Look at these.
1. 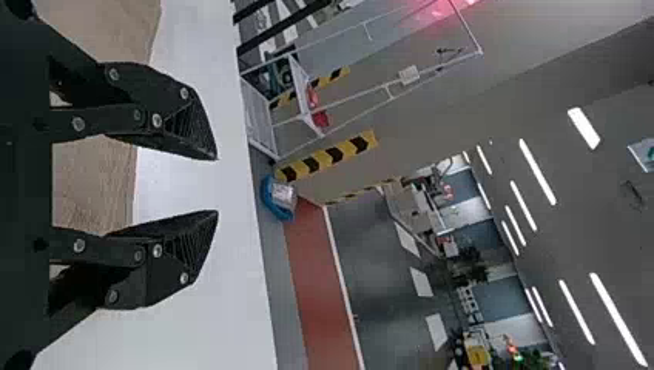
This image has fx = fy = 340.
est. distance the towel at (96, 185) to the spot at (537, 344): 1508 centimetres
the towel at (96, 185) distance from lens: 29 centimetres
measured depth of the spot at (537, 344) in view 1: 1195 centimetres
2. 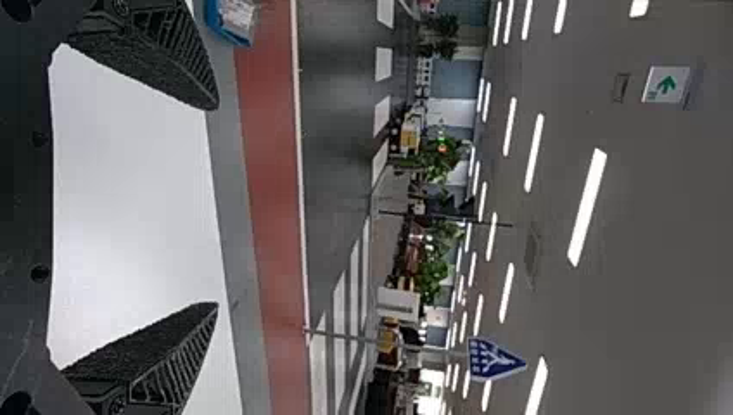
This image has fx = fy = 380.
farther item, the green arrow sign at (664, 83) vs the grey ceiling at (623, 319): the grey ceiling
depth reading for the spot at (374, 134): 666 centimetres
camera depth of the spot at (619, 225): 322 centimetres
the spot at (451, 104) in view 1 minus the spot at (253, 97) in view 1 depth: -39 centimetres
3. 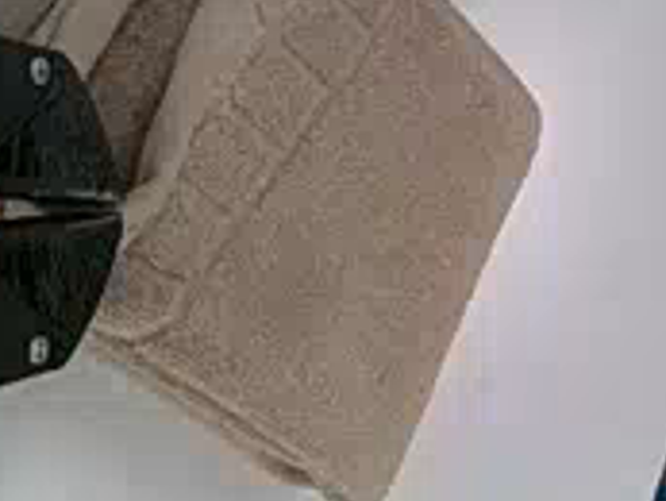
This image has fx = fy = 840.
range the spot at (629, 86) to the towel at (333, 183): 28 centimetres
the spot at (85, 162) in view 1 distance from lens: 29 centimetres
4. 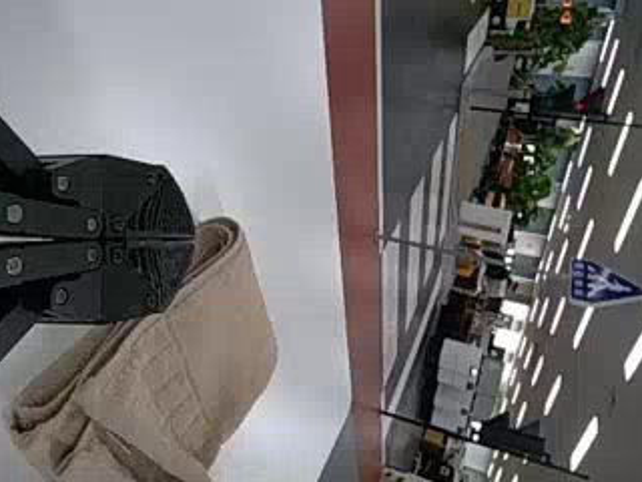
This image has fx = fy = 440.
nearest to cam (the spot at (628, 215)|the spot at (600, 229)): the spot at (628, 215)
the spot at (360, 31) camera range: 272 centimetres
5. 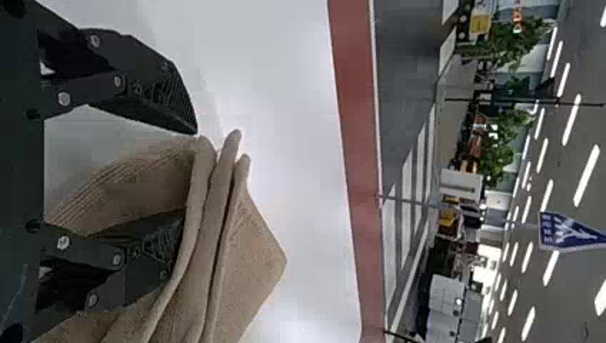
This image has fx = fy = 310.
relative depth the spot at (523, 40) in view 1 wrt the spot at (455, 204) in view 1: -1082 centimetres
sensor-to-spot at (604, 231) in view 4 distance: 755 centimetres
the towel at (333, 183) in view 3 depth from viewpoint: 29 centimetres
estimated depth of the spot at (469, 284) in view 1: 1340 centimetres
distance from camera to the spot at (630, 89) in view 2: 325 centimetres
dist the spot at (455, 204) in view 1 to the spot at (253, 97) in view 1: 1173 centimetres
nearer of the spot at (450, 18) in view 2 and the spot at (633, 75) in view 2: the spot at (633, 75) in view 2
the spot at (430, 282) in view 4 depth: 707 centimetres
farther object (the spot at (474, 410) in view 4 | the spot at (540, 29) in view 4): the spot at (474, 410) in view 4
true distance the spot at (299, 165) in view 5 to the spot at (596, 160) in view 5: 696 centimetres
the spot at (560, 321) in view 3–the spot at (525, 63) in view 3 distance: 14 centimetres
